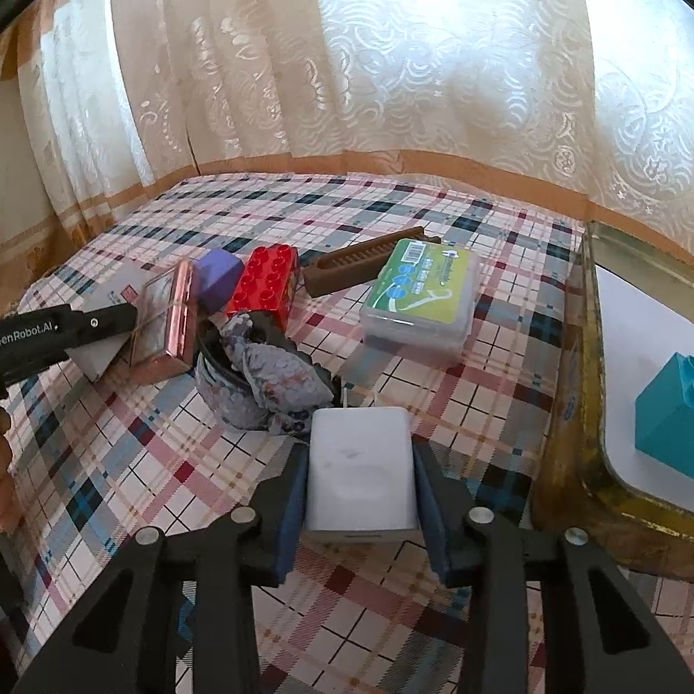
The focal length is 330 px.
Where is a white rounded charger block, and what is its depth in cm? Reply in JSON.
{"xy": [362, 473], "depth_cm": 10.4}
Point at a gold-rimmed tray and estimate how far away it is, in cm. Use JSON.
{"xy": [590, 427], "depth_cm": 8.0}
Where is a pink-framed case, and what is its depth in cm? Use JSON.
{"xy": [168, 321], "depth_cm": 15.7}
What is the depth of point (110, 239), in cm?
34.3
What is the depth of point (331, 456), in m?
0.11
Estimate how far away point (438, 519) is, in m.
0.08
